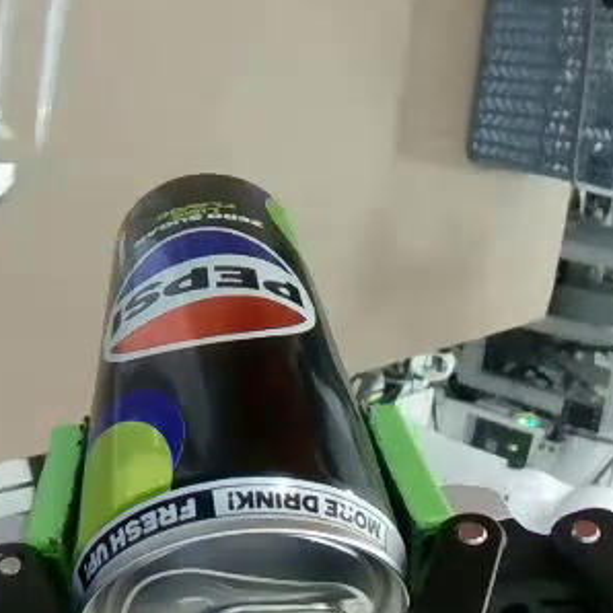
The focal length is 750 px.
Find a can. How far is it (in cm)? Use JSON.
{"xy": [243, 548], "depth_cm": 9.0}
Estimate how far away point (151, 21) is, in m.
0.448
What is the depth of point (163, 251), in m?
0.154
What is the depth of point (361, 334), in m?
0.674
